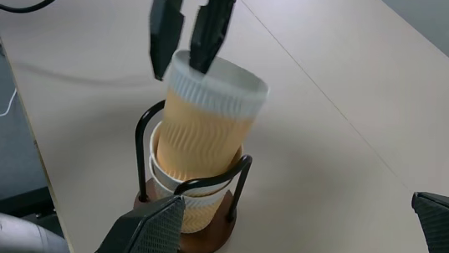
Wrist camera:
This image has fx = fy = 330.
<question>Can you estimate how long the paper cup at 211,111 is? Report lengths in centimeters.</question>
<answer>8.5</answer>
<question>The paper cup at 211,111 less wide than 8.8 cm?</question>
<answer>yes</answer>
